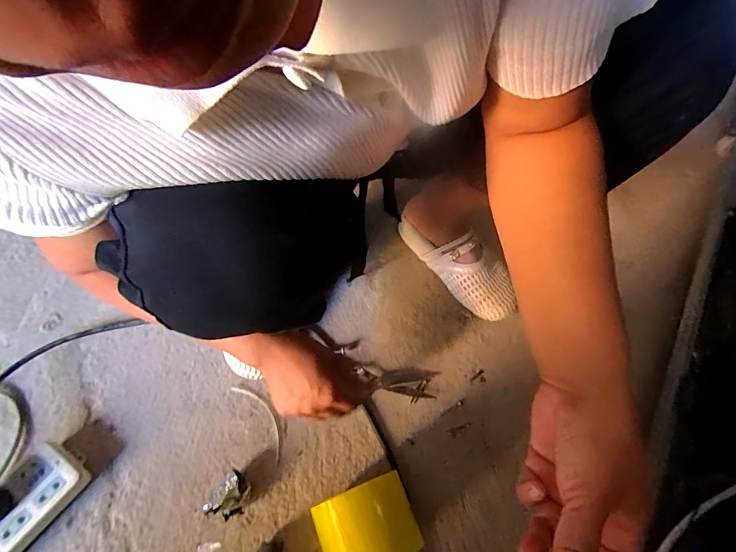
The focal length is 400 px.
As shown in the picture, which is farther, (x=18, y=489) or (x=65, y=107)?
(x=18, y=489)

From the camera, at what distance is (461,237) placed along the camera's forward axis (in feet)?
2.037

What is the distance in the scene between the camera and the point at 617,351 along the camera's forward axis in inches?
9.67

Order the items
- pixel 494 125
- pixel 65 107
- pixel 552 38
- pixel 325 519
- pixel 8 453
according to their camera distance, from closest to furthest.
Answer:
pixel 65 107
pixel 552 38
pixel 494 125
pixel 325 519
pixel 8 453

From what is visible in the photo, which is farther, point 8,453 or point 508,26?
point 8,453

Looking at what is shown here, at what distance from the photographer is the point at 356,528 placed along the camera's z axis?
0.415 metres

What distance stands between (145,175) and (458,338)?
1.714ft

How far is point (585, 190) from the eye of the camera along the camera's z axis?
284mm

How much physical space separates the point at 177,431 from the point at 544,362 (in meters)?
0.479

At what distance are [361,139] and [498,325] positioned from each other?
46.6cm

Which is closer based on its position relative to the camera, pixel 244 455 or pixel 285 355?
pixel 285 355

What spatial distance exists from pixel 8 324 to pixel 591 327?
75.5 centimetres

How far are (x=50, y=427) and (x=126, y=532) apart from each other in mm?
170

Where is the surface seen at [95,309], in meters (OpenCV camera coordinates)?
(-0.419, 0.051, 0.613)

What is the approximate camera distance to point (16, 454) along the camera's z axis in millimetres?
495

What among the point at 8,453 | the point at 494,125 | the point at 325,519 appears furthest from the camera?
the point at 8,453

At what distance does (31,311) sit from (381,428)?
555 millimetres

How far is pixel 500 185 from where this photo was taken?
1.038 feet

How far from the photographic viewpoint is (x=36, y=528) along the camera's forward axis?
452 mm

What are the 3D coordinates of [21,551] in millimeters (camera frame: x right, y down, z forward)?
(-385, 306, 443)

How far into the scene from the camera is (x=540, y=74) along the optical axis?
9.13 inches

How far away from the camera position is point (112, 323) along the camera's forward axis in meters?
0.599

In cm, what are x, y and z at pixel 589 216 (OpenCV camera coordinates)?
(15.5, -4.2, 28.0)
